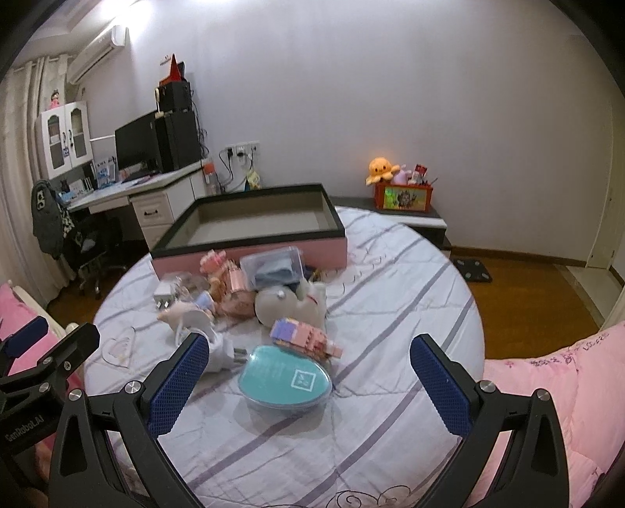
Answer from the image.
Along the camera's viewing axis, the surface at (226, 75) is 1119 mm out.
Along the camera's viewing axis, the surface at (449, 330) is 225 mm out.
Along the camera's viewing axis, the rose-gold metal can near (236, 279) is 263 mm out.
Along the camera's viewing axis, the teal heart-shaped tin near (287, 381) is 165 mm out.
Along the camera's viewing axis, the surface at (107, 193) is 1193 mm out.
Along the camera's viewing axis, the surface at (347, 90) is 1128 mm out.
